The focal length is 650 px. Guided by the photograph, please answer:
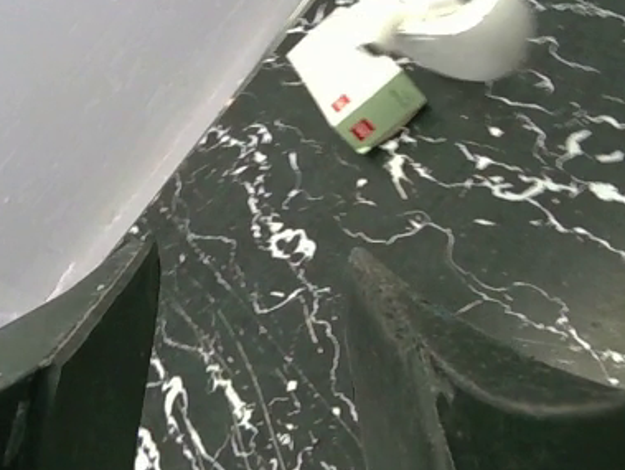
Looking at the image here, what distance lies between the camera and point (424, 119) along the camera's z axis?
0.419 meters

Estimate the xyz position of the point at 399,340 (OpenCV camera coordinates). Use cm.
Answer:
(1.2, 1.4, 9.3)

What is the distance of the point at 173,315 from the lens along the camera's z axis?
1.564 feet

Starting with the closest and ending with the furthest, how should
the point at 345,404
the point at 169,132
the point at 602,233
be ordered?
the point at 602,233 → the point at 345,404 → the point at 169,132

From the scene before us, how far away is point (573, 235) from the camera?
325mm

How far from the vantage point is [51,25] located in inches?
19.48

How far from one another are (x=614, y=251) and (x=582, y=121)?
0.258 ft

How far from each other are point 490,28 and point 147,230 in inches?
17.18

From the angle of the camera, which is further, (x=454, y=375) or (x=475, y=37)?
(x=475, y=37)

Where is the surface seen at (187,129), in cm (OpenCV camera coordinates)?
(-11.6, -9.8, 58.8)

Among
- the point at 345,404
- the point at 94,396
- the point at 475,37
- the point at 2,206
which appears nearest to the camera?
the point at 94,396

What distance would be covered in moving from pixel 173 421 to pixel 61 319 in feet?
1.154

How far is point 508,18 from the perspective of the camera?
0.528 feet

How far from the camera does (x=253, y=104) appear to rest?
0.546 meters

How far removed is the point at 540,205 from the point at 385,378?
0.267 metres

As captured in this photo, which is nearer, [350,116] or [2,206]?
[350,116]

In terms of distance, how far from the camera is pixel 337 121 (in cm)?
40.9

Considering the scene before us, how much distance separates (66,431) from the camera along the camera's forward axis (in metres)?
0.081

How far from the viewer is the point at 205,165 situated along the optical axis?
546 millimetres

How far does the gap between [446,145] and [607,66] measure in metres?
0.096

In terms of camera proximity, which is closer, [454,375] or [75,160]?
[454,375]

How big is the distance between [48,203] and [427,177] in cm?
34.2

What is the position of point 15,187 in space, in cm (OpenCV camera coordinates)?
(-25.5, -4.0, 53.3)
